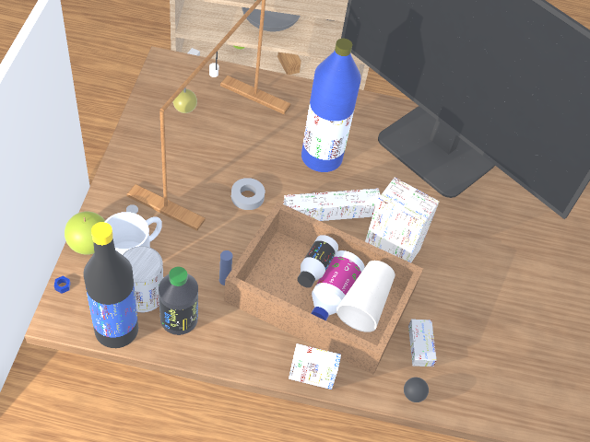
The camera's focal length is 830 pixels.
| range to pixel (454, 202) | 170 centimetres. |
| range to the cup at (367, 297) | 143 centimetres. |
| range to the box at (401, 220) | 148 centimetres. |
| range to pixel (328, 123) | 159 centimetres. |
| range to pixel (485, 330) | 153 centimetres. |
